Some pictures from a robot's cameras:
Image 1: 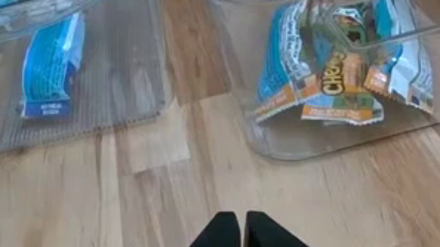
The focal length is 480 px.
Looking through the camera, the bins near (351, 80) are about 24.5 centimeters away.
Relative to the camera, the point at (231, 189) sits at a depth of 25.5 centimeters.
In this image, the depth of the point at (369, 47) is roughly 23.0 centimeters.
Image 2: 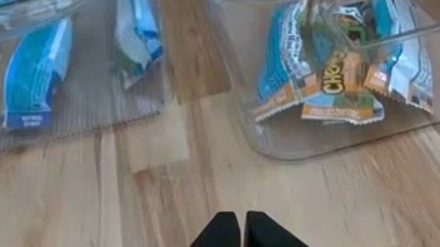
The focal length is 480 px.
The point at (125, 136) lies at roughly 29.8 centimeters from the camera.
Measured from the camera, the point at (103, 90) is 29.0 centimeters away.
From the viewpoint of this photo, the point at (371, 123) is 26.4 centimeters away.
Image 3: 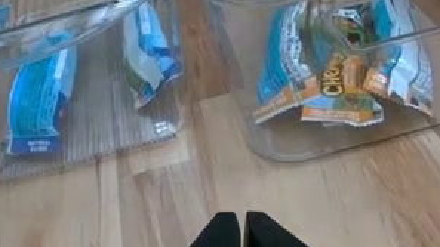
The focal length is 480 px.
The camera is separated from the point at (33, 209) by 26.6 centimeters.
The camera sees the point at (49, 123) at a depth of 25.9 centimeters.
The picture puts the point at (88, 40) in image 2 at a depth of 26.6 centimeters.
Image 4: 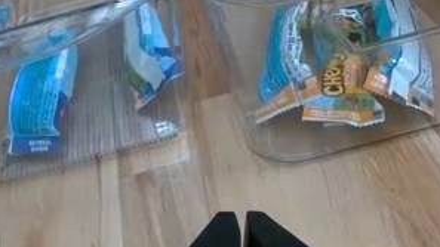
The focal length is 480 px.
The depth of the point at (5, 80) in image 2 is 26.7 centimeters.
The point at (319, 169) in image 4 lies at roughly 25.7 centimeters from the camera.
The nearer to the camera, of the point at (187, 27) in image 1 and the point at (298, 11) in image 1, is the point at (298, 11) in image 1.
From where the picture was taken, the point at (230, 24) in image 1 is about 20.4 centimeters away.
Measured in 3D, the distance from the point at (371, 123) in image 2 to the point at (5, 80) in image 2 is 20.4 centimeters.
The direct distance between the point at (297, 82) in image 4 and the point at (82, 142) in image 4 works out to 13.0 centimeters.
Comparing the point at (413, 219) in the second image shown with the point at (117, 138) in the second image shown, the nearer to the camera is the point at (413, 219) in the second image shown.
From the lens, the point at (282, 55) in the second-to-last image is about 21.9 centimeters away.
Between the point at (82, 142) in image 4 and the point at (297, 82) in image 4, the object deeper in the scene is the point at (82, 142) in image 4.
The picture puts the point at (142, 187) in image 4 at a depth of 26.6 centimeters.
